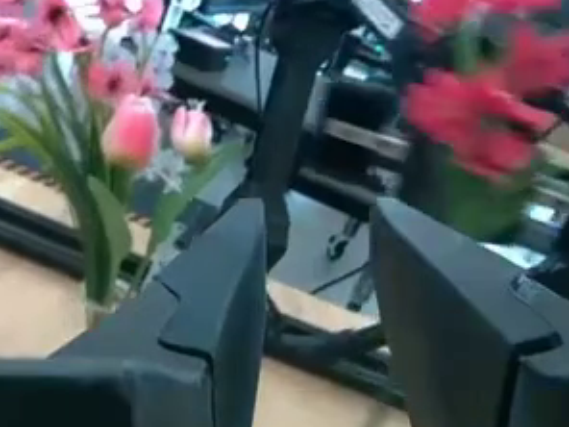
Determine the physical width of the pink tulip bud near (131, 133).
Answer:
0.031 meters.
